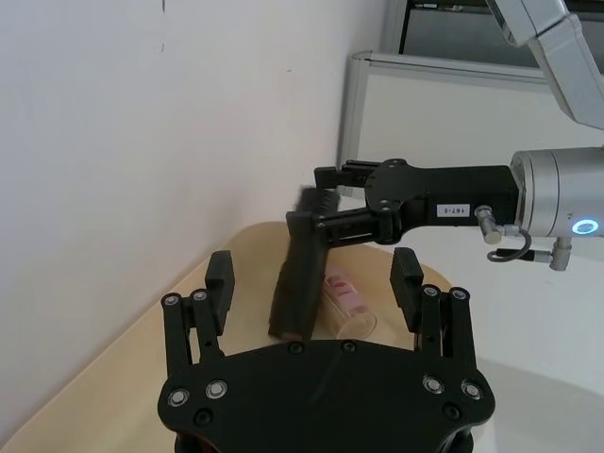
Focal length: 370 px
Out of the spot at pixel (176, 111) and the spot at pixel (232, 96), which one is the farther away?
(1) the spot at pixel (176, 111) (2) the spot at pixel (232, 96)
2

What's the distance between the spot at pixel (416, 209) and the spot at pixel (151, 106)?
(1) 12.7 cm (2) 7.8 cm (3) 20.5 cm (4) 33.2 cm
3

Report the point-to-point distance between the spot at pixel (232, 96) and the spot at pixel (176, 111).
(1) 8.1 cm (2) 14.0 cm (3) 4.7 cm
1

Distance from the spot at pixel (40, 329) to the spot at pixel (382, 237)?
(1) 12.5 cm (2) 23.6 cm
2

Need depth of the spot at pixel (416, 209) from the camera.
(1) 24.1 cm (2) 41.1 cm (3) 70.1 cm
1

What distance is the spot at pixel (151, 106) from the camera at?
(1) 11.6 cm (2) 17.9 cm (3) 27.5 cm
3

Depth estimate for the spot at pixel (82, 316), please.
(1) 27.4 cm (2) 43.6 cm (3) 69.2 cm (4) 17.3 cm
1

